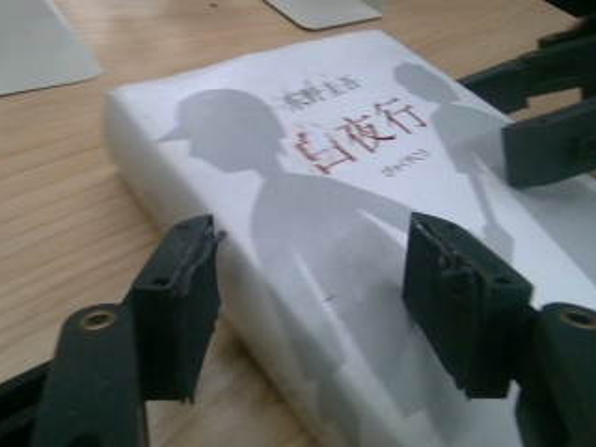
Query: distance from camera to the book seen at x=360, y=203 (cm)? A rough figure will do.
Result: 13 centimeters
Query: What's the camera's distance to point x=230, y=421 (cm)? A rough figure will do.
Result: 12 centimeters
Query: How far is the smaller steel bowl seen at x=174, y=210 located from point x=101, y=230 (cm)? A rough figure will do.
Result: not in view
